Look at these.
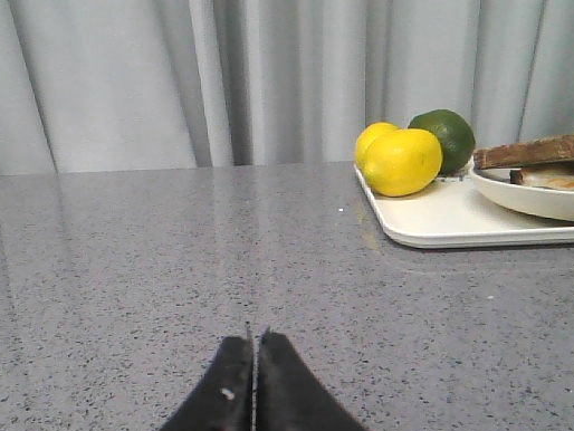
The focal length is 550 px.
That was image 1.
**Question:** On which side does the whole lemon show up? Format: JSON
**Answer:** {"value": "right"}

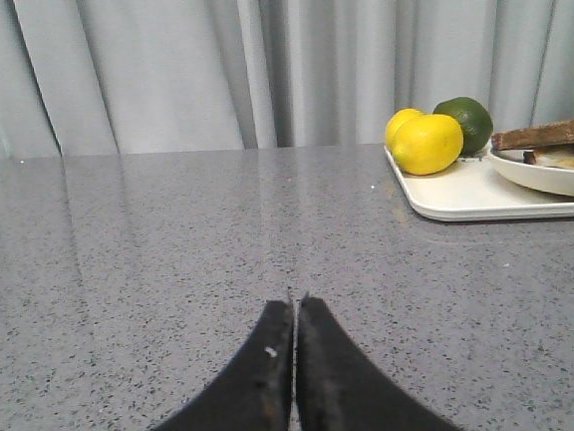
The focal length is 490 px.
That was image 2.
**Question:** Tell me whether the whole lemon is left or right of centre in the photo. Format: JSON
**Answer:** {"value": "right"}

